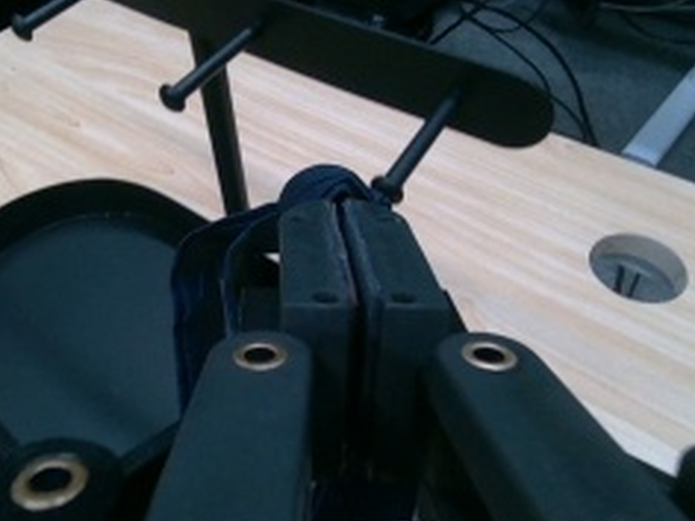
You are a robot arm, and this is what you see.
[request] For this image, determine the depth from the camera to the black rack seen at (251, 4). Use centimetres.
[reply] Approx. 18.8 centimetres
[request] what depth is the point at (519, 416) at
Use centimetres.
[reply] Approx. 6.5 centimetres
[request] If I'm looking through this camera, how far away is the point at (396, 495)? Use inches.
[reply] Approx. 3.9 inches
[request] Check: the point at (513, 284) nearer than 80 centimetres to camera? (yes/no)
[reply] Yes
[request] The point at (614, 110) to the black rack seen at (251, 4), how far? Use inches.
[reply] Approx. 59.0 inches
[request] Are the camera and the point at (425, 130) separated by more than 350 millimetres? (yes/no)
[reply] No
